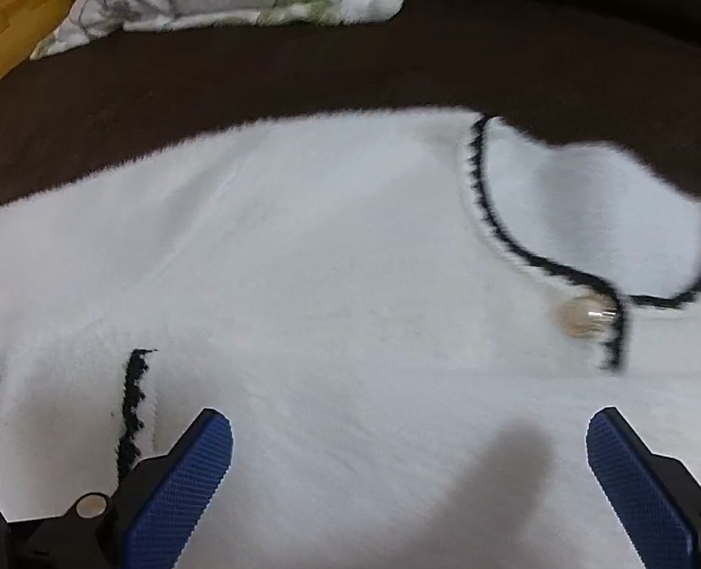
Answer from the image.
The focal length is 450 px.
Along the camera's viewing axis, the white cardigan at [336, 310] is 18 centimetres out.
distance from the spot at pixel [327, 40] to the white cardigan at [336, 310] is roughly 30 centimetres
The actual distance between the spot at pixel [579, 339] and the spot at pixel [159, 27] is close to 60 centimetres.
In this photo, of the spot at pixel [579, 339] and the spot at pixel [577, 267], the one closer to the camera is the spot at pixel [579, 339].
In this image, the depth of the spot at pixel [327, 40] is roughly 36 centimetres.
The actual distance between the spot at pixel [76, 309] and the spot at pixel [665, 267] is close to 28 centimetres.
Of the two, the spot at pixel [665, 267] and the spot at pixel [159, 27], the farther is the spot at pixel [159, 27].
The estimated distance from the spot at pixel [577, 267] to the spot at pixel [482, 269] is 4 centimetres.
